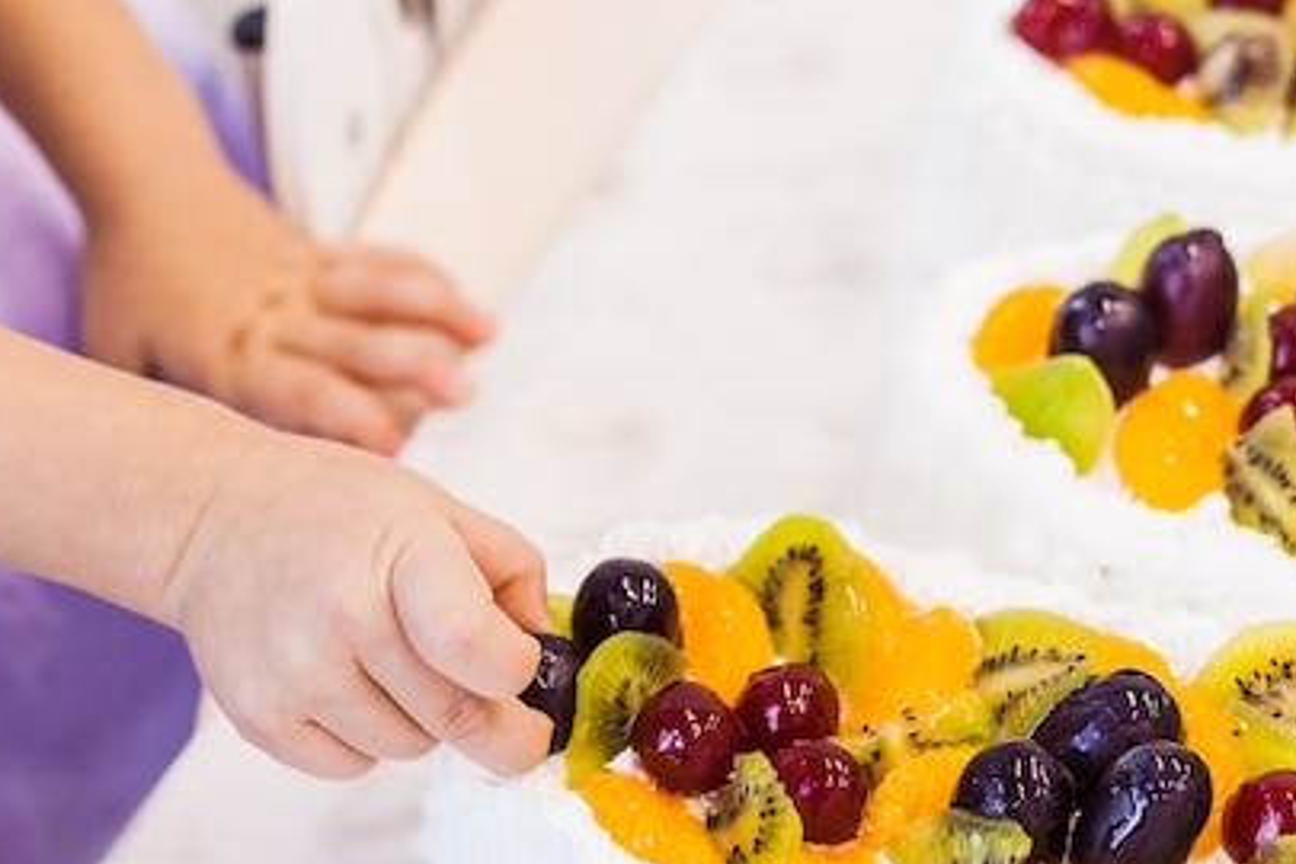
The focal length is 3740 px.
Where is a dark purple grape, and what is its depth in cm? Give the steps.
Pixel: (1108, 724)
Edge pixels: (1048, 750), (1172, 696)
Apparent span = √((1172 - 1048)² + (750 - 696)²) = 135 px
Physical span ≈ 2.5 cm
Depth = focal length × physical span / apparent span = 3740 × 2.5 / 135 = 69.3 cm
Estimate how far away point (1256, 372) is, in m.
0.799
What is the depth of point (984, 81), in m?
0.897
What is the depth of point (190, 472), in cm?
69.5
